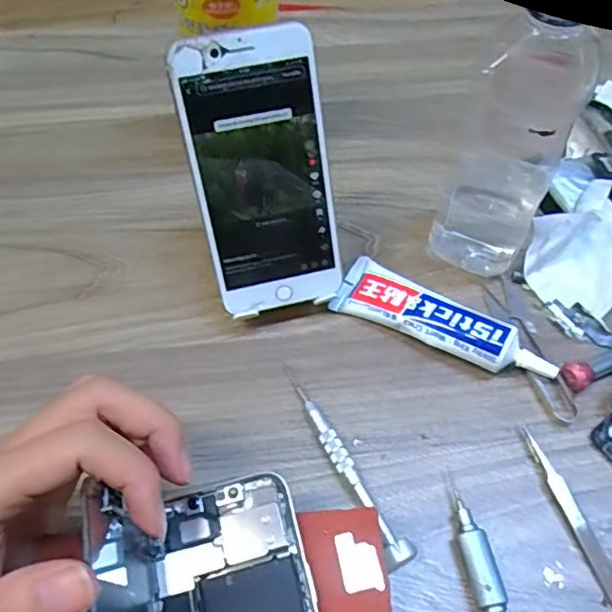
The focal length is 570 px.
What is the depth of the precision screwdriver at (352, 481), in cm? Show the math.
Edge pixels: (287, 366), (398, 568)
Actual span parallel to the image plane ~ 12.8 cm
Span in pixels = sqrt((398 - 287)**2 + (568 - 366)**2) = 230 px
Depth = focal length * actual span / span in pixels = 570 * 12.8 / 230 = 31.7 cm
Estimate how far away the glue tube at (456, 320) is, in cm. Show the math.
Edge pixels: (340, 284), (559, 371)
Actual span parallel to the image plane ~ 14.6 cm
Span in pixels = sqrt((559 - 340)**2 + (371 - 284)**2) = 236 px
Depth = focal length * actual span / span in pixels = 570 * 14.6 / 236 = 35.3 cm
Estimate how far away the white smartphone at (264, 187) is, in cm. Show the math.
Edge pixels: (234, 29), (284, 305)
Actual span parallel to the image plane ~ 15.7 cm
Span in pixels = sqrt((284 - 234)**2 + (305 - 29)**2) = 280 px
Depth = focal length * actual span / span in pixels = 570 * 15.7 / 280 = 32.0 cm
